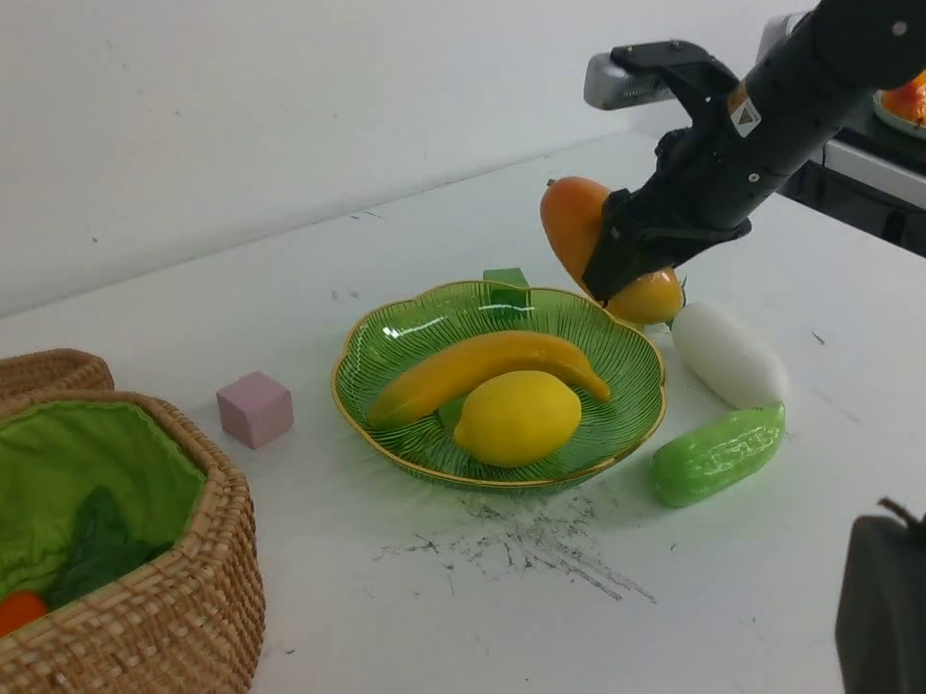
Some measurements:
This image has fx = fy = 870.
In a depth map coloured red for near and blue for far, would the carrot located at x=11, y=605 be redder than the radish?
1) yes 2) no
1
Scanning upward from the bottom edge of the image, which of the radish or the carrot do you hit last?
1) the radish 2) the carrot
1
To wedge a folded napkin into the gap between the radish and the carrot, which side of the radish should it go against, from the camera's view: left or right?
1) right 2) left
2
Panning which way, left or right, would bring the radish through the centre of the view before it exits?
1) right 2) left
1
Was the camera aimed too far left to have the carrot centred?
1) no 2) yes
1
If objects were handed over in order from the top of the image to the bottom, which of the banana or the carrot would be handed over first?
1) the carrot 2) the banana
2
